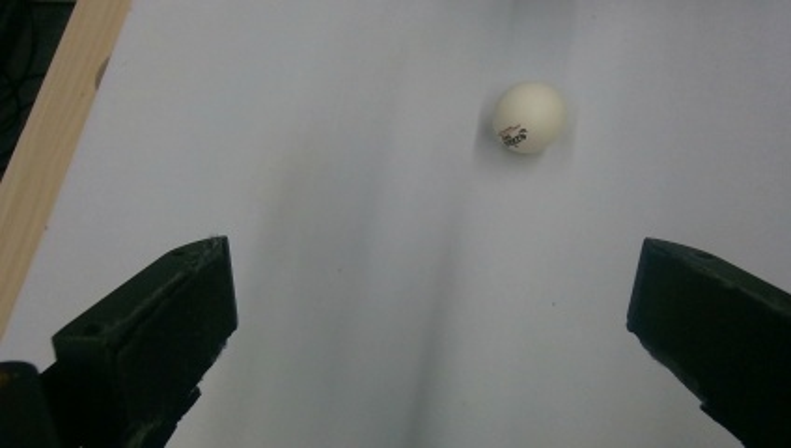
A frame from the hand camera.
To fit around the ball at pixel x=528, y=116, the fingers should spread 1.6 inches.
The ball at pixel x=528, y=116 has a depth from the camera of 8.5 inches.
